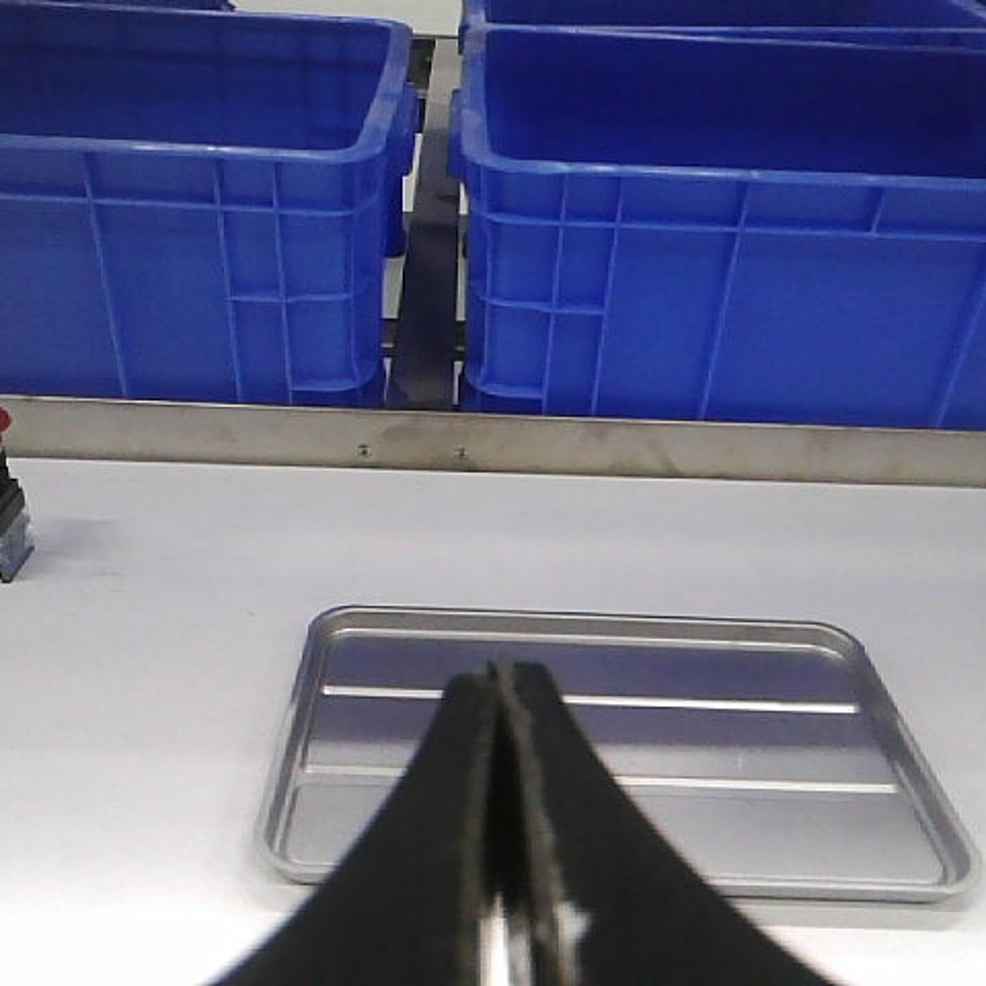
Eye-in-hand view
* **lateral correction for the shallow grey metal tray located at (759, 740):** Right.
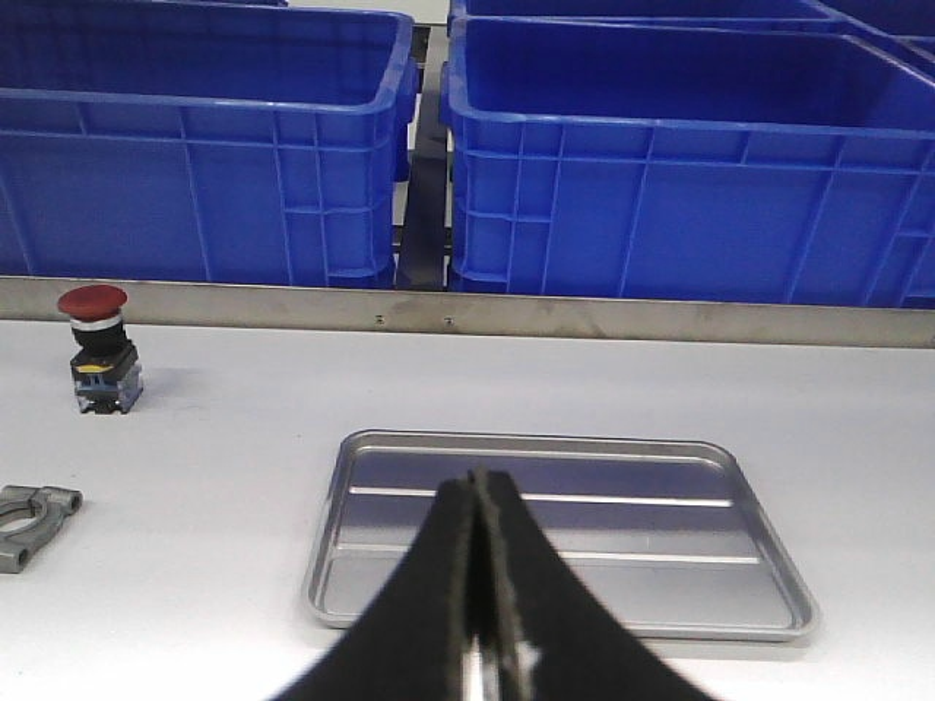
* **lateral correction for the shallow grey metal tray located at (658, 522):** Right.
